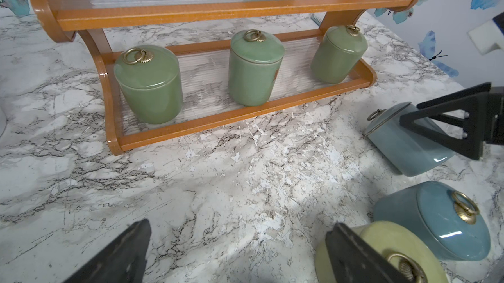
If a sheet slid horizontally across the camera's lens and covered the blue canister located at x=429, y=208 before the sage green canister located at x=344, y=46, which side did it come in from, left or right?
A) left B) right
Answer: B) right
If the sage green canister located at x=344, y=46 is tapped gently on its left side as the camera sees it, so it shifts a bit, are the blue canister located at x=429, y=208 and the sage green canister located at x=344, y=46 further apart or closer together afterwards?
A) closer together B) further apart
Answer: A) closer together
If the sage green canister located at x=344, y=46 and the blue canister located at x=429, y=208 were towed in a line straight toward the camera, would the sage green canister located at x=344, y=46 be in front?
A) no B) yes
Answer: A) no
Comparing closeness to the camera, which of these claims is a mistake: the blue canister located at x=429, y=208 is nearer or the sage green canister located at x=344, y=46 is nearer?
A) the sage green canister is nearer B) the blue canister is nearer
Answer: A) the sage green canister is nearer
